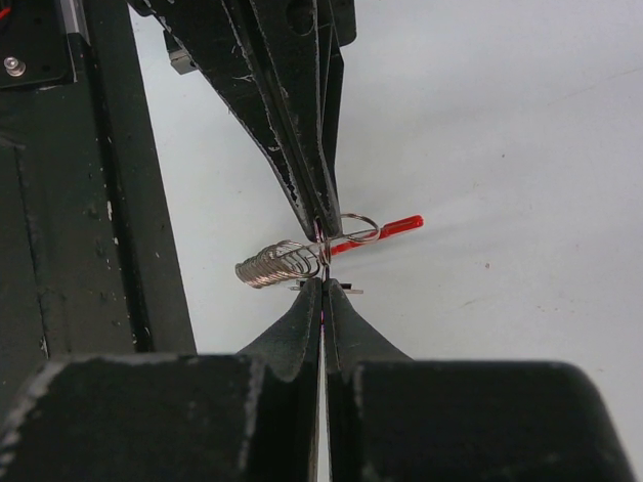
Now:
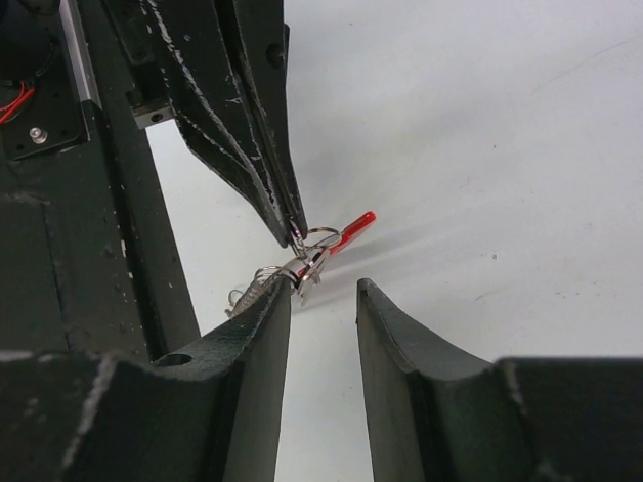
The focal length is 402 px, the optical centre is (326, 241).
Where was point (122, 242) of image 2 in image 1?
[108, 203]
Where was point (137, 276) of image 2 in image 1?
[123, 243]
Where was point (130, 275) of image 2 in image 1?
[115, 241]
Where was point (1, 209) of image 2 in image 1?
out of view
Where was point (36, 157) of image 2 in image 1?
[10, 91]
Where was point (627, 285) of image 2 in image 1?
[599, 305]
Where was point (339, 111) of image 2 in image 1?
[355, 92]
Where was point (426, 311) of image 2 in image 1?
[416, 311]
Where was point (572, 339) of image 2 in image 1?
[544, 350]
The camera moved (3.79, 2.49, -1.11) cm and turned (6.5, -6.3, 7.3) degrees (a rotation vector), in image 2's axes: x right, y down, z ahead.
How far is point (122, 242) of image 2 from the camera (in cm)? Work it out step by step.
In image 1: (108, 203)
Lens distortion: small
With the camera's turn undone = (108, 203) rotated by (-6.5, 6.3, -7.3) degrees = (162, 273)
Disparity in x = 162 - 122 = 40 px
Pixels from centre = 162 - 326 = -164 px
Depth = (focal length * move right - pixels from centre * move ahead) / disparity = (402 * 3.79 - (-164) * (-1.11)) / 40 = (1523.58 - 182.04) / 40 = 1341.54 / 40 = 33.5 cm
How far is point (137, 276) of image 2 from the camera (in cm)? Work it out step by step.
In image 1: (123, 243)
Lens distortion: small
With the camera's turn undone = (123, 243) rotated by (-6.5, 6.3, -7.3) degrees = (179, 310)
Disparity in x = 179 - 137 = 42 px
Pixels from centre = 179 - 326 = -147 px
Depth = (focal length * move right - pixels from centre * move ahead) / disparity = (402 * 3.79 - (-147) * (-1.11)) / 42 = (1523.58 - 163.17) / 42 = 1360.41 / 42 = 32.4 cm
